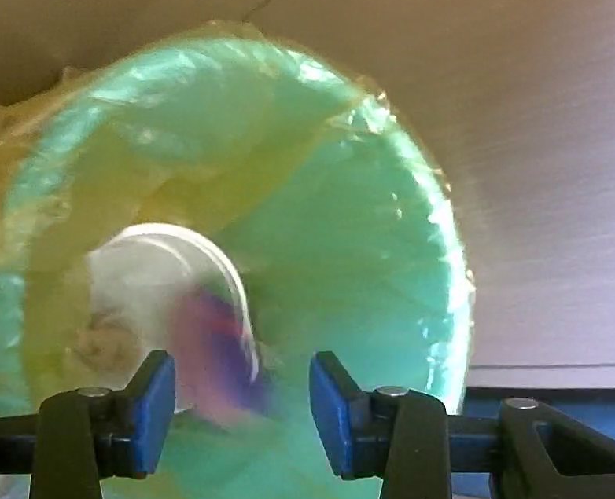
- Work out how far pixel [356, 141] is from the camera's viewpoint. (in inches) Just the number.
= 15.0
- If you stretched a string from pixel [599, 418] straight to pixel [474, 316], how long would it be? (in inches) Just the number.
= 5.4
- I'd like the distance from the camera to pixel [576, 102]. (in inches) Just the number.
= 12.9
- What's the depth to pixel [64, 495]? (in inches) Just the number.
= 2.7
